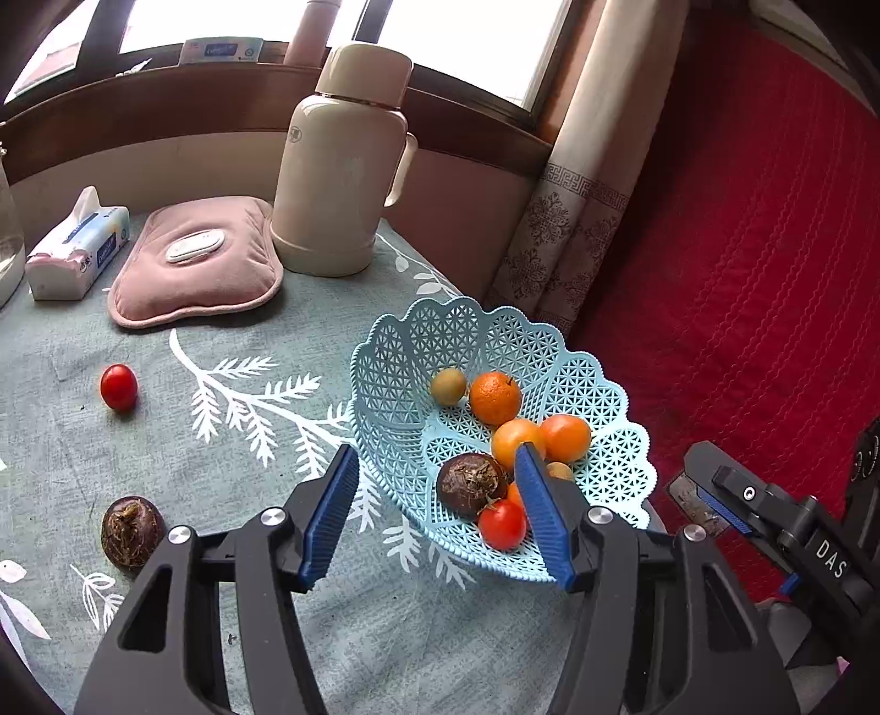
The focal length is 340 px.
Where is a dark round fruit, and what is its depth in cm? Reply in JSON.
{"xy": [468, 480], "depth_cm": 18.2}
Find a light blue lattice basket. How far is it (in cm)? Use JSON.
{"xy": [405, 438], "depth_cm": 21.6}
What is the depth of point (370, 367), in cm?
20.5
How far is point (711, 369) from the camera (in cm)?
69.0
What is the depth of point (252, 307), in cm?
24.0
